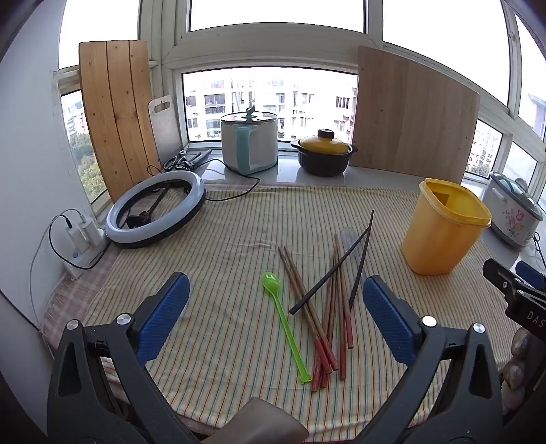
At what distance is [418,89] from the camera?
18.68 inches

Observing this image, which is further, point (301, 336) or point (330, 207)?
point (330, 207)

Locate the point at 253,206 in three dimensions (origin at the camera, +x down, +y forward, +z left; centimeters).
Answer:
(-2.1, 45.1, 4.4)

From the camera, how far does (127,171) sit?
17.90 inches

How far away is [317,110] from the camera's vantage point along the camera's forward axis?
2.181 feet

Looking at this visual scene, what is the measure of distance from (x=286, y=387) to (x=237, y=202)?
0.372 metres

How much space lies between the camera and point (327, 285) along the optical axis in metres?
0.297

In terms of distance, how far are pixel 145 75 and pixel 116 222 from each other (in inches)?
17.12

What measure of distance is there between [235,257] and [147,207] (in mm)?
277

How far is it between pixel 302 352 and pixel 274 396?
2.62 inches

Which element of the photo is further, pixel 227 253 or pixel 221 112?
pixel 221 112

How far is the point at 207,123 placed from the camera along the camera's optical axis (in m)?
0.717

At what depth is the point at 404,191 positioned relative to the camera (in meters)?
0.524

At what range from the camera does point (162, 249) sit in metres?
0.338

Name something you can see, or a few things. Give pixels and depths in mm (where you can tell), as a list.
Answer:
- charger [80, 236]
- ring light [155, 208]
- clear spoon [351, 239]
- yellow-lidded black pot [324, 154]: 527 mm
- green plastic spoon [284, 321]: 250 mm
- empty yellow container [443, 229]: 232 mm

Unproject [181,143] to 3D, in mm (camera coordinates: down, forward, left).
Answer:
(-275, 715, 351)

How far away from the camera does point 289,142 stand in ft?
2.422

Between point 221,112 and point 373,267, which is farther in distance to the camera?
point 221,112
